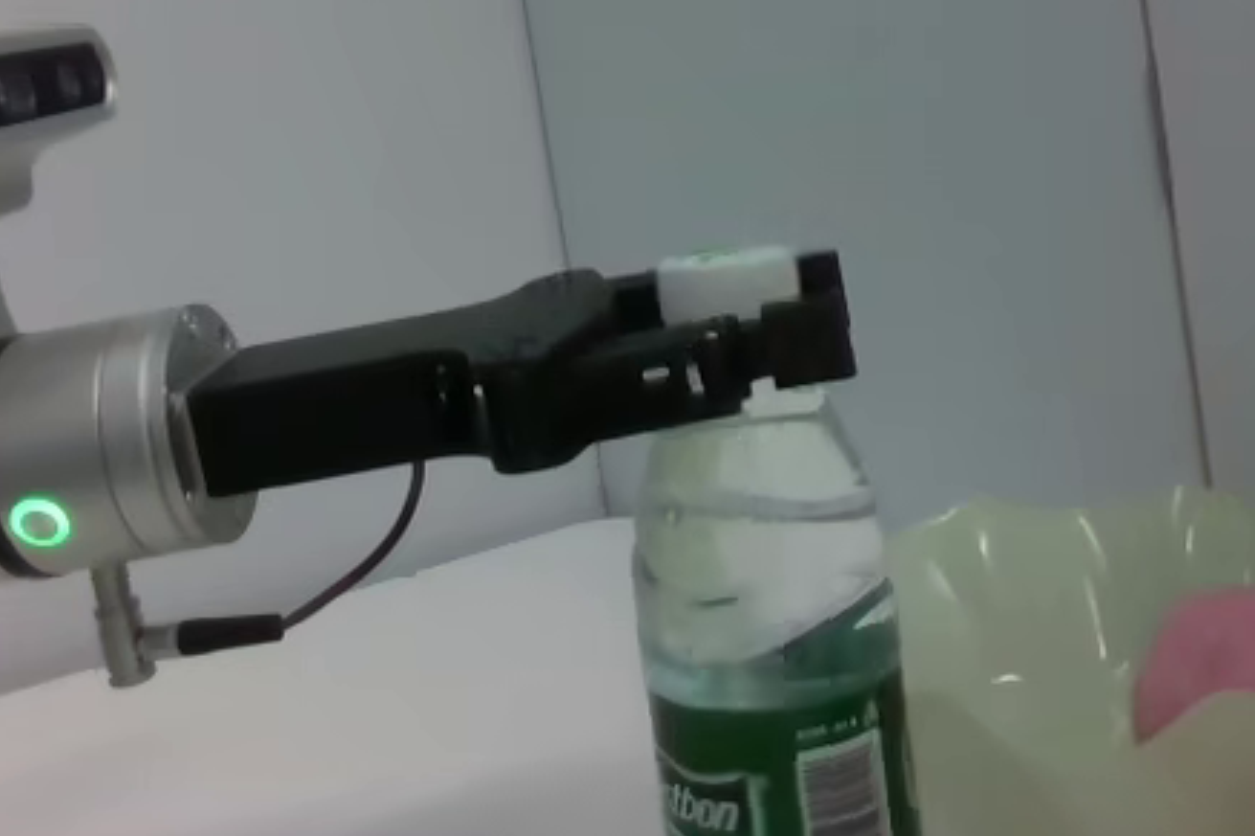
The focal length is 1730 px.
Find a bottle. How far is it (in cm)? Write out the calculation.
Position in the image: (771, 639)
Edges: (642, 640), (894, 613)
Apparent size = √((894 − 642)² + (640 − 613)²) = 253 px
Physical size ≈ 5.7 cm
Distance from the camera = focal length × physical size ÷ apparent size = 1730 × 5.7 ÷ 253 = 39.0 cm
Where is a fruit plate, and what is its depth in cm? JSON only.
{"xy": [1032, 607], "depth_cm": 59.5}
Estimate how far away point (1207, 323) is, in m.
0.609
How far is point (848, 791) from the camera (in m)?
0.380
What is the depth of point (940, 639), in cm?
58.4
